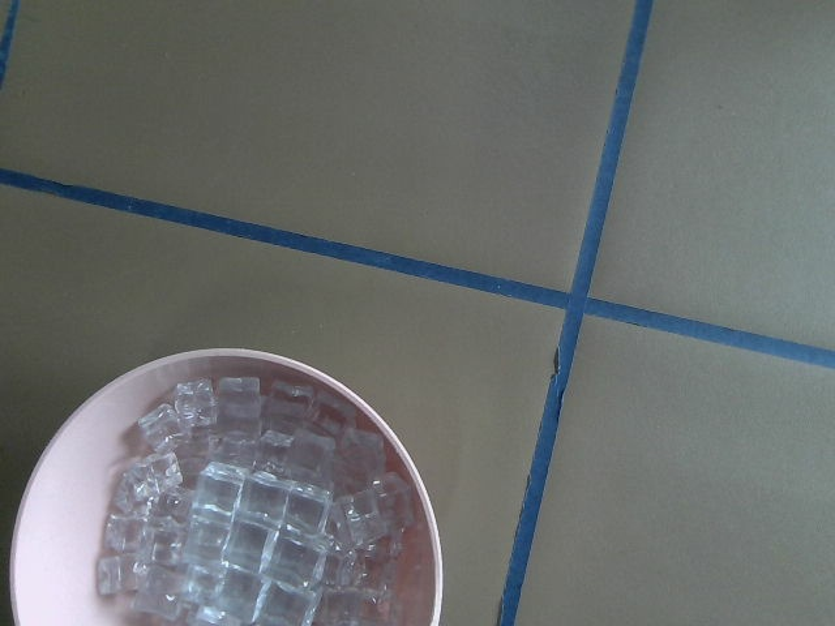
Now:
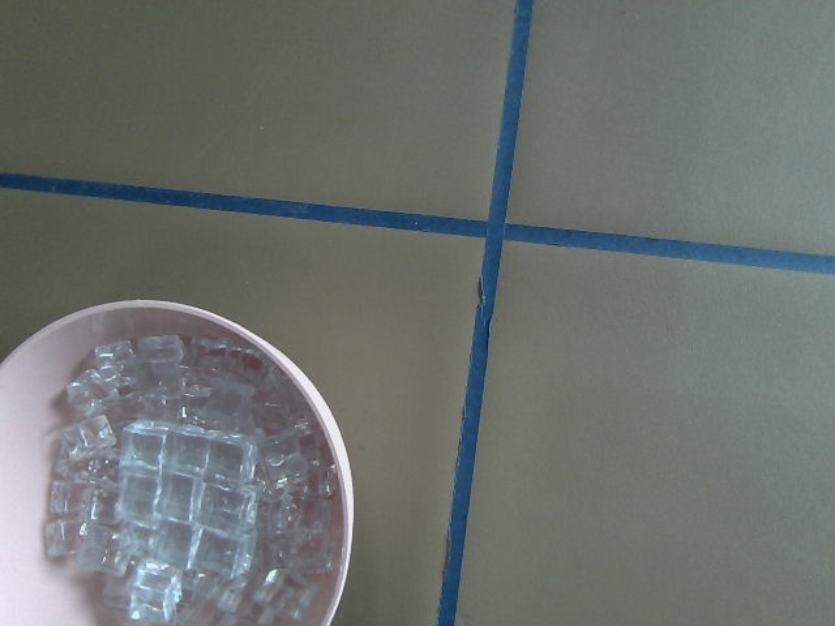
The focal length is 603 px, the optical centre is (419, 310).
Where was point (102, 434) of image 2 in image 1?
[168, 472]
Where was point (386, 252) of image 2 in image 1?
[466, 312]
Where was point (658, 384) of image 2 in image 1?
[722, 471]
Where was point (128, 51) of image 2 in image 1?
[223, 81]
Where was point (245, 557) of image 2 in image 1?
[310, 614]
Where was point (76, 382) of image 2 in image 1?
[150, 416]
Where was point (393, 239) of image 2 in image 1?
[474, 300]
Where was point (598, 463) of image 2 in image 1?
[657, 544]
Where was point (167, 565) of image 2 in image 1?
[225, 614]
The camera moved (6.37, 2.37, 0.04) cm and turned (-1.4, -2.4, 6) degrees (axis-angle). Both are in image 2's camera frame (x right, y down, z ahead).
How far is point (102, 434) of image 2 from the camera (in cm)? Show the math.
In image 1: (168, 472)
Lens distortion: small
Corrected for the turn = (168, 472) rotated by (1.4, 2.4, -6) degrees = (216, 477)
Disparity in x = 216 - 102 = 114 px
Pixels from centre = 216 - 419 = -203 px
Depth = (focal length * move right - pixels from centre * move ahead) / disparity = (603 * 6.37 - (-203) * 0.04) / 114 = (3841.11 - (-8.12)) / 114 = 3849.23 / 114 = 33.8 cm
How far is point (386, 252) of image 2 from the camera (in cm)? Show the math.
In image 1: (466, 312)
Lens distortion: small
Corrected for the turn = (466, 312) rotated by (1.4, 2.4, -6) degrees = (491, 291)
Disparity in x = 491 - 386 = 105 px
Pixels from centre = 491 - 419 = 72 px
Depth = (focal length * move right - pixels from centre * move ahead) / disparity = (603 * 6.37 - 72 * 0.04) / 105 = (3841.11 - 2.88) / 105 = 3838.23 / 105 = 36.6 cm
